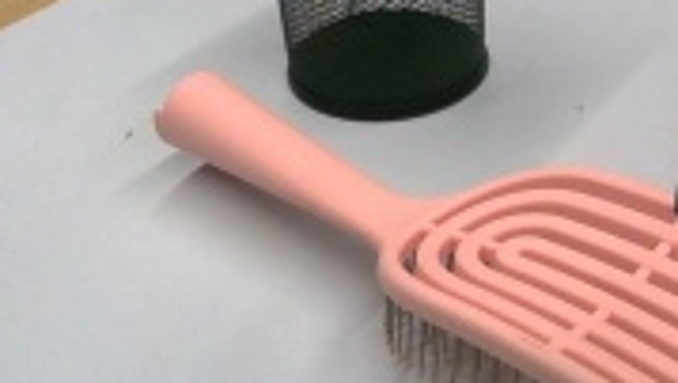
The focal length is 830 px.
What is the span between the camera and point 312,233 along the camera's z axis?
0.27 metres

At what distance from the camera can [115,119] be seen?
0.34 metres

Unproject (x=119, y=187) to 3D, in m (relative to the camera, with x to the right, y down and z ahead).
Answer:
(-0.082, -0.002, 0.301)

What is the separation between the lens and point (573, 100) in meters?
0.32

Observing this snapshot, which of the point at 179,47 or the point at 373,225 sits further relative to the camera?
the point at 179,47

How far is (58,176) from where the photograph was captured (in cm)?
31.1

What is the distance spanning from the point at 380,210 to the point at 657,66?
15.4 centimetres

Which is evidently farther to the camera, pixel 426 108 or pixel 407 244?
pixel 426 108

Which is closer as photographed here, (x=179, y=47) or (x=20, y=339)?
(x=20, y=339)

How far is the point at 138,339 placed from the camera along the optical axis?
0.791 ft

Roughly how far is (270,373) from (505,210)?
3.02 inches

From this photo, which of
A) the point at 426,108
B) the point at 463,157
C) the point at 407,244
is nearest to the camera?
the point at 407,244

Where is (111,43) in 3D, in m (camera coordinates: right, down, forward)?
(-0.114, -0.074, 0.399)

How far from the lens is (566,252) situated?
206mm

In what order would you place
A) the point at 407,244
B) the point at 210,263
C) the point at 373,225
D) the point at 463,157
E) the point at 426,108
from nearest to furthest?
the point at 407,244
the point at 373,225
the point at 210,263
the point at 463,157
the point at 426,108

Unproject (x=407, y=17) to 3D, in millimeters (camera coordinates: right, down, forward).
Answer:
(25, -64, 301)

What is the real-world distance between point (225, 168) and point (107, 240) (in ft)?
0.16

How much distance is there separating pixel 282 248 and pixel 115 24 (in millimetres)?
209

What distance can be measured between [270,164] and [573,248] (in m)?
0.10

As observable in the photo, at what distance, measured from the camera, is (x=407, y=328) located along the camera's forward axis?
0.740 feet

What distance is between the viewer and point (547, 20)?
1.214ft

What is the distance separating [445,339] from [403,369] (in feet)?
0.05

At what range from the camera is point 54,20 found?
42.9 centimetres
